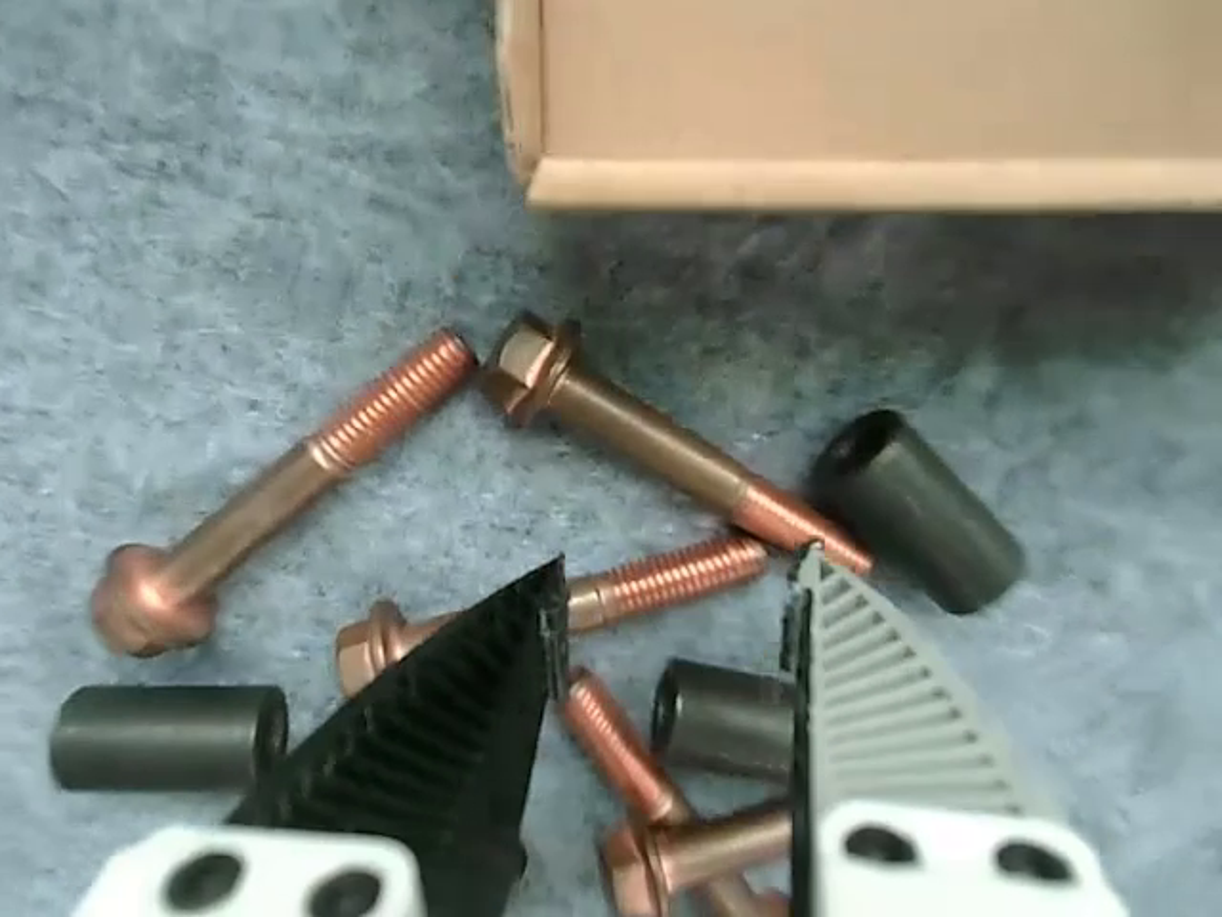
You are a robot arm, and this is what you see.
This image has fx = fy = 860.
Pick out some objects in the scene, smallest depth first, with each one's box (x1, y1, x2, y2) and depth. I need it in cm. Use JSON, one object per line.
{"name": "copper flange bolt", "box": [483, 313, 871, 575], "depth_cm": 13.4}
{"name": "black cylindrical sleeve", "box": [813, 409, 1025, 615], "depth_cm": 13.6}
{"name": "copper flange bolt", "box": [92, 329, 477, 657], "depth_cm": 13.8}
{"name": "copper flange bolt", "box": [336, 535, 768, 697], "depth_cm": 14.1}
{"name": "black cylindrical sleeve", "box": [50, 686, 288, 791], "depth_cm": 14.5}
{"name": "copper flange bolt", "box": [600, 800, 792, 917], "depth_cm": 14.5}
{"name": "black cylindrical sleeve", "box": [651, 659, 794, 783], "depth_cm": 14.7}
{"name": "copper flange bolt", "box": [561, 669, 777, 917], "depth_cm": 15.5}

